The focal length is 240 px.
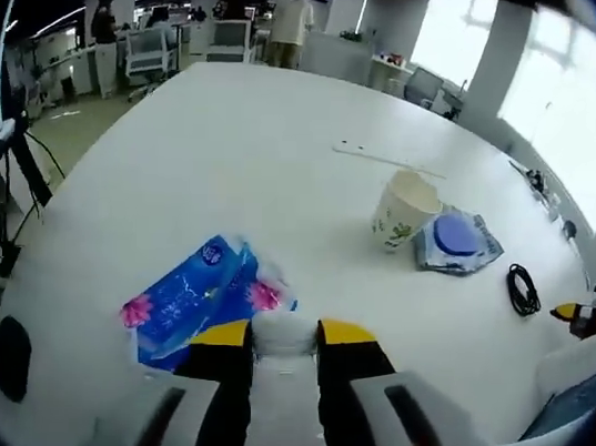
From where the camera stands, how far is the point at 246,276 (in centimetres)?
18.7

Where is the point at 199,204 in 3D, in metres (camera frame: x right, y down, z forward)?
(-0.118, -0.022, 0.262)

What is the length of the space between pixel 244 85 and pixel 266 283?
0.576 m

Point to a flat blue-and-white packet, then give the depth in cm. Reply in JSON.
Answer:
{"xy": [456, 241], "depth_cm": 30.2}

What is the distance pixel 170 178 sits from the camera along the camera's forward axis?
28.0 cm

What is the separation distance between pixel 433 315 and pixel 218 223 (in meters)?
0.274

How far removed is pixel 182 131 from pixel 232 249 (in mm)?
265

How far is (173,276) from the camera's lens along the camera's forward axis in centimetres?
18.9

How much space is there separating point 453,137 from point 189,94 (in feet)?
3.055

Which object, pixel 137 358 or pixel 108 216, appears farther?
pixel 108 216

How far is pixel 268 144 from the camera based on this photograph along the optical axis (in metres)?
0.374

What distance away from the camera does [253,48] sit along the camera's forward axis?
6.382 feet

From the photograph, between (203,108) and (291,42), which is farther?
(291,42)

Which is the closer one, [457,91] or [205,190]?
[205,190]

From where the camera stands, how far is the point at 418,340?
0.677 feet

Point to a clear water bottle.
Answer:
[283,421]

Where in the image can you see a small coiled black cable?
(522,289)

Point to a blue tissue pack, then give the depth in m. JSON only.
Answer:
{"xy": [198, 301], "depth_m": 0.177}

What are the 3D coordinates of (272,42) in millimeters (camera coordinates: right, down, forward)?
(-256, -2003, 2032)

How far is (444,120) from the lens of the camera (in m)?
0.892

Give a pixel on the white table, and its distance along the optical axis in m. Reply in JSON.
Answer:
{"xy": [233, 132], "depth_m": 0.381}

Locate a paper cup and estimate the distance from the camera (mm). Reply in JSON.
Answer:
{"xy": [404, 210], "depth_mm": 220}

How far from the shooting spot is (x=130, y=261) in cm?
19.5
